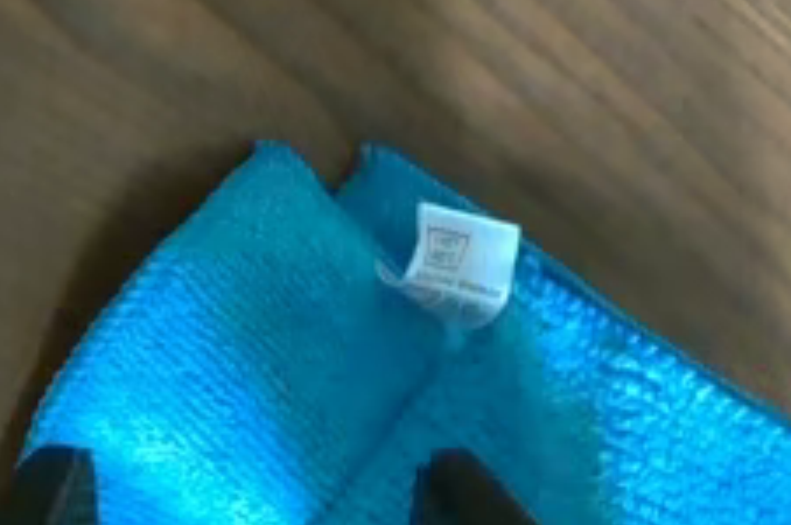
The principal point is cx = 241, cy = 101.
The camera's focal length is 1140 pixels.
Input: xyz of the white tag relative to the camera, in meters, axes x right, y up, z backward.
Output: [0.037, -0.032, -0.201]
